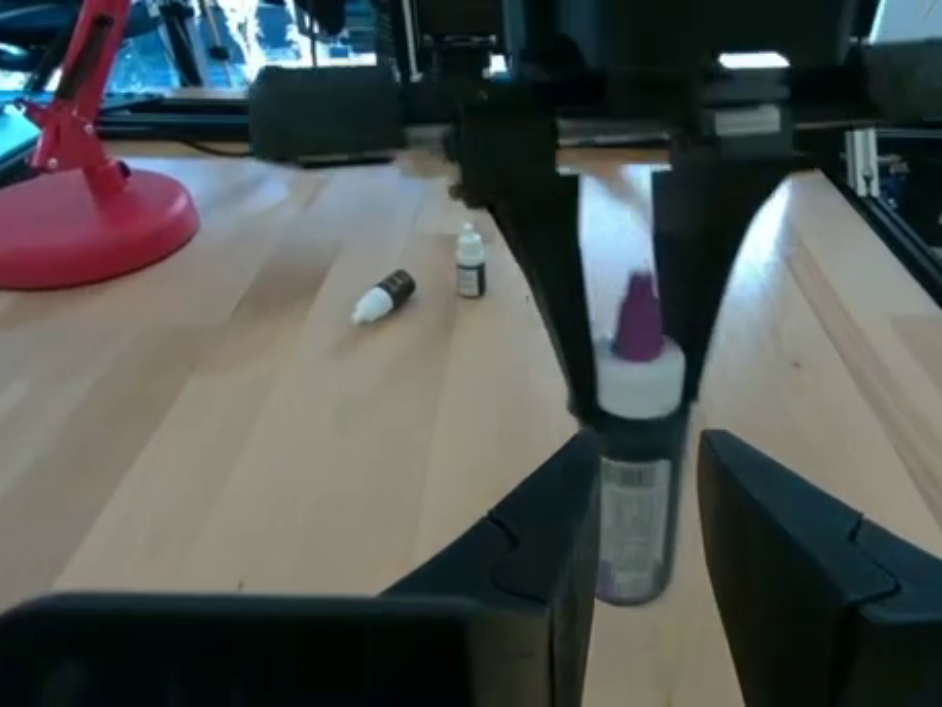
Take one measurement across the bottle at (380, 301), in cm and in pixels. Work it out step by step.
True size ≈ 4.7 cm
Endpoints: (353, 322), (412, 277)
Apparent size = √((412 − 353)² + (322 − 277)²) = 74 px
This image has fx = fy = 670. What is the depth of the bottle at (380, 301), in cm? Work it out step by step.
Depth = focal length × true size ÷ apparent size = 670 × 4.7 ÷ 74 = 42.6 cm
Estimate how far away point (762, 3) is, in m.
0.117
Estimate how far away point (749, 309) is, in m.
0.440
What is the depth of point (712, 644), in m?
0.251
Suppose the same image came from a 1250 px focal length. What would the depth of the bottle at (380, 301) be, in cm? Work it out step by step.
Depth = focal length × true size ÷ apparent size = 1250 × 4.7 ÷ 74 = 79.4 cm
